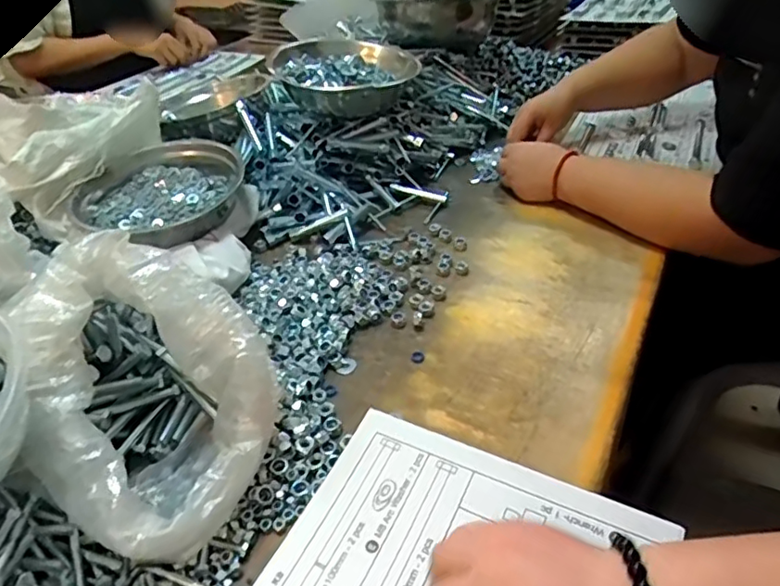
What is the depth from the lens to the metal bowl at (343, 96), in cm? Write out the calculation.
Edge pixels: (266, 61), (409, 81)
Physical size across the view ≈ 21.9 cm
Size in the image = √((409 − 266)² + (81 − 61)²) = 144 px
Focal length ≈ 580 px
Distance from the camera = focal length × physical size ÷ size in the image = 580 × 21.9 ÷ 144 = 88.2 cm
